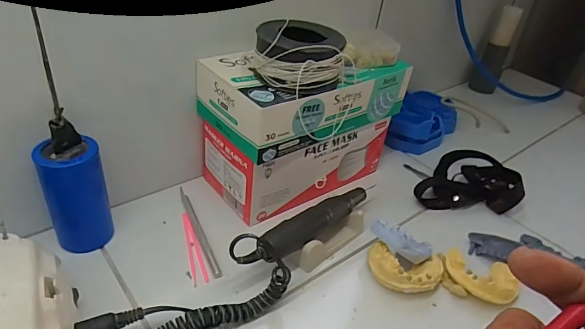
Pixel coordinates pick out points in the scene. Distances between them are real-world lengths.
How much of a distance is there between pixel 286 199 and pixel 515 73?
667 mm

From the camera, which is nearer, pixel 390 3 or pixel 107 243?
pixel 107 243

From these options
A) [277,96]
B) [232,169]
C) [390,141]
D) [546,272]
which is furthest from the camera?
[390,141]

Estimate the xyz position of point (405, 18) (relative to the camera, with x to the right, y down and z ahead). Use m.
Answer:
(0.222, -0.288, 0.811)

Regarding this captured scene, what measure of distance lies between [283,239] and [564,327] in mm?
222

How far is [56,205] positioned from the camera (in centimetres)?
35.5

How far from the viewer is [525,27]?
828mm

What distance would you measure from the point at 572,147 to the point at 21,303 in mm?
847

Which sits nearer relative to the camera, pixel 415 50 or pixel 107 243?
pixel 107 243

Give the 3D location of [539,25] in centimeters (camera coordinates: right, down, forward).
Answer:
(50.6, -28.5, 84.3)

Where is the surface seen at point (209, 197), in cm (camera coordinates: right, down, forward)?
(-9.3, 3.7, 46.4)

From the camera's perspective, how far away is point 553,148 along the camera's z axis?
0.77 m

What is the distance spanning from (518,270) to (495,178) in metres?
0.39

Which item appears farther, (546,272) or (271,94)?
(271,94)

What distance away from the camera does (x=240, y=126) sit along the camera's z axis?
372 millimetres

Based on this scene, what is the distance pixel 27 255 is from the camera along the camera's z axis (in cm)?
28.1

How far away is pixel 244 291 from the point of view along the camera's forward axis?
366mm

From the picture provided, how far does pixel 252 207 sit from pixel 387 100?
0.19m

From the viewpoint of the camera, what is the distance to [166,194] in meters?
0.46

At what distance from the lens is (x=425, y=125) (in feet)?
1.81

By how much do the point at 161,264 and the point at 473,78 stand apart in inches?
25.89

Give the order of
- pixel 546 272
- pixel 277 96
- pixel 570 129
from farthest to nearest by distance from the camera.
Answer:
1. pixel 570 129
2. pixel 277 96
3. pixel 546 272

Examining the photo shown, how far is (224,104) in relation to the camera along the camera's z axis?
383mm
